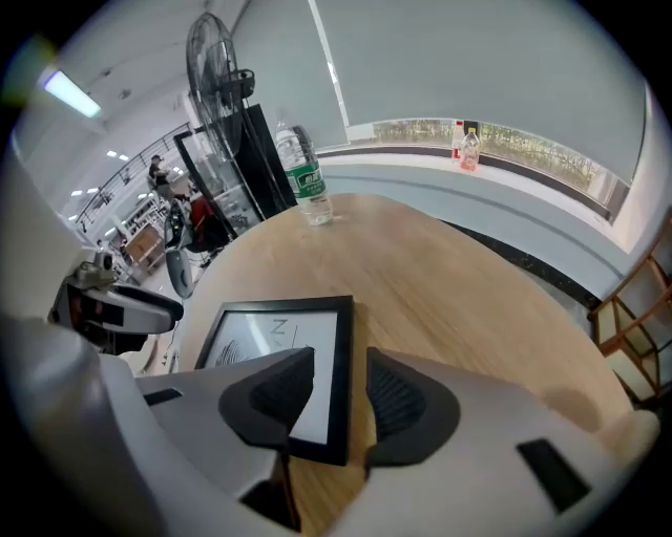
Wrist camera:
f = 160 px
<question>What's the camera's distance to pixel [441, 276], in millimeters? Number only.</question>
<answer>179</answer>
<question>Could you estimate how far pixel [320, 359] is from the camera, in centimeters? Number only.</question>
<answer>14.3</answer>
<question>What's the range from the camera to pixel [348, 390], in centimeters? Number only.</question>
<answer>11.6</answer>
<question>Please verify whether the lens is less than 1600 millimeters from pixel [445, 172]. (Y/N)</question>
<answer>Y</answer>
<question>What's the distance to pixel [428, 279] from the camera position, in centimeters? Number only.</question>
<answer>18.1</answer>
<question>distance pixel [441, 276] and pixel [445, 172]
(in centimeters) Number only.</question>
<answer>82.2</answer>
